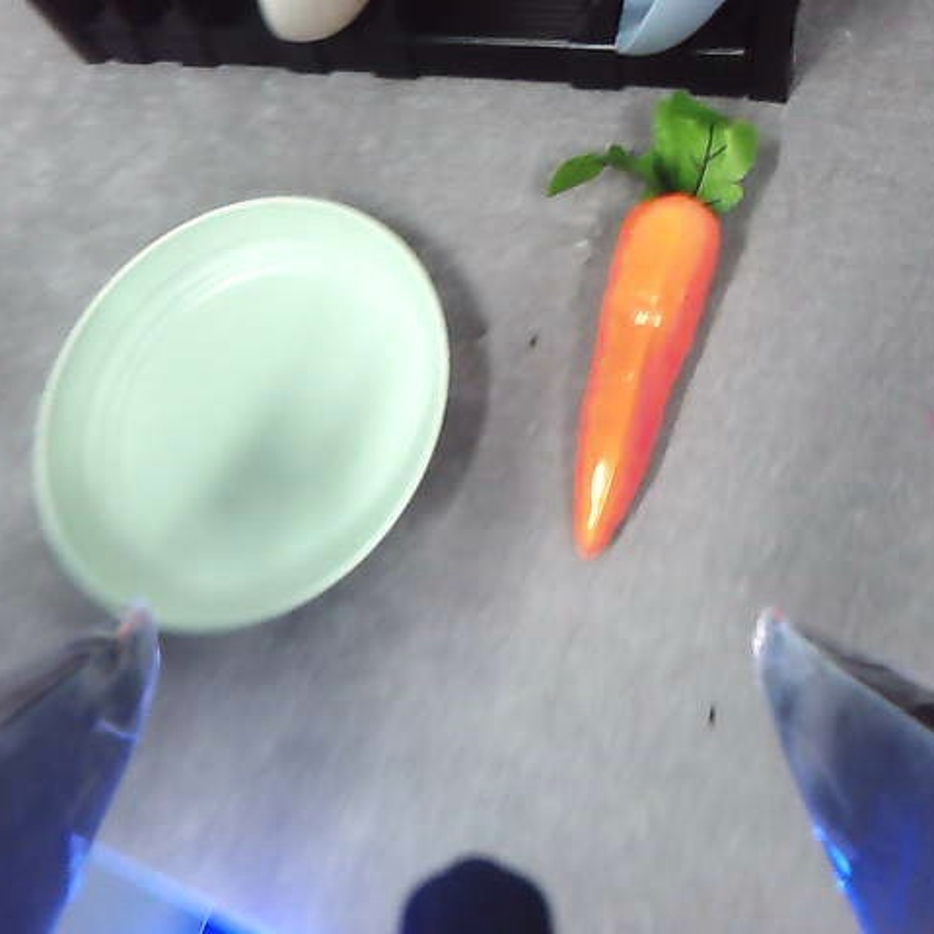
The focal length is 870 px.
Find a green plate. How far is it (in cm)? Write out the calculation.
Pixel: (246, 394)
Edges: (146, 603), (345, 206)
Size in pixels = √((345 − 146)² + (603 − 206)²) = 444 px
Physical size ≈ 19.2 cm
Depth = focal length × physical size / size in pixels = 870 × 19.2 / 444 = 37.6 cm
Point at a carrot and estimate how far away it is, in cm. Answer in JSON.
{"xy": [701, 156], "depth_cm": 34.4}
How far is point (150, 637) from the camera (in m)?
0.129
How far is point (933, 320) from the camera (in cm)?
32.6
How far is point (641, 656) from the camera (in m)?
0.320
